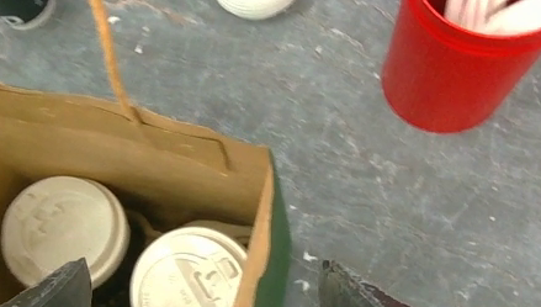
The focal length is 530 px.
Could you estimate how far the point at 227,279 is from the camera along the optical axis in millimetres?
332

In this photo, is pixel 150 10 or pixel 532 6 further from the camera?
pixel 150 10

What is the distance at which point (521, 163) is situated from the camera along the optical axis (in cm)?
47.9

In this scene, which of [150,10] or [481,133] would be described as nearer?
[481,133]

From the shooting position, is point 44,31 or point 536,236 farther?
point 44,31

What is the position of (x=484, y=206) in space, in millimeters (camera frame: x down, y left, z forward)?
(46, -178, 468)

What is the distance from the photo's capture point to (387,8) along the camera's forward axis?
0.537 meters

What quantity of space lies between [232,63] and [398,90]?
16.0cm

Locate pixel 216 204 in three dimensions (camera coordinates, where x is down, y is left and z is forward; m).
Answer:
(0.034, 0.037, 0.353)

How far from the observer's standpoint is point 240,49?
533 millimetres

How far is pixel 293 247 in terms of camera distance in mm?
467

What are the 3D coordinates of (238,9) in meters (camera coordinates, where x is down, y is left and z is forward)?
(-0.136, 0.033, 0.526)

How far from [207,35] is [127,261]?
0.252 meters

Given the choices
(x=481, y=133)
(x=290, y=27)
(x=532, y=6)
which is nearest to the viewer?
(x=532, y=6)

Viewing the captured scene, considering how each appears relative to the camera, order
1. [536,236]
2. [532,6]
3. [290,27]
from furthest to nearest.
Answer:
[290,27] > [536,236] > [532,6]

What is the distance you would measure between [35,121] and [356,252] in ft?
0.949

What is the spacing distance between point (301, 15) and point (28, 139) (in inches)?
12.41

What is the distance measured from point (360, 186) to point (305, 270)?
89mm

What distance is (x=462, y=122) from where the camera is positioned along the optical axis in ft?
1.546

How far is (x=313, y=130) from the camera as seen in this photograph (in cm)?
50.1

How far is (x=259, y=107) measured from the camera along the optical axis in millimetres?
512

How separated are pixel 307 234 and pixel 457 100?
16.0 centimetres

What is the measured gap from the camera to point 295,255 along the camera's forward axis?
0.464 metres
